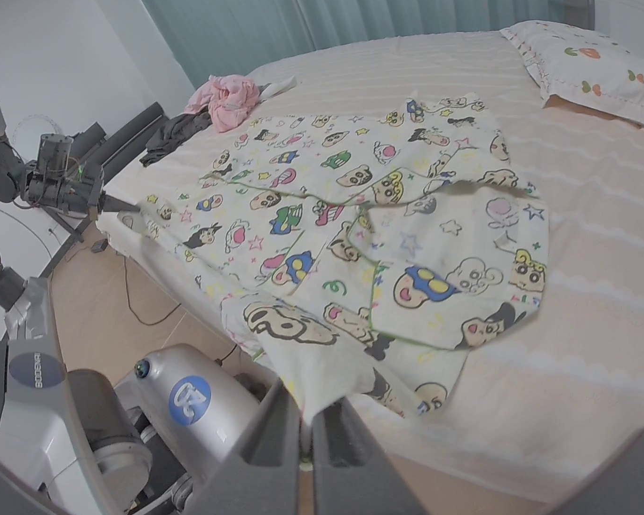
In this image, the spot at pixel (x=424, y=129) is behind the spot at pixel (x=459, y=205) by roughly 10.2 cm.
The range from the camera to the spot at pixel (x=366, y=231) is 25.5 cm.
The depth at the spot at pixel (x=443, y=273) is 20.3 cm.
The spot at pixel (x=359, y=39) has a depth from the camera of 122.9 cm.
The distance from the spot at pixel (x=359, y=39) to the spot at pixel (x=443, y=273) is 175.1 cm.
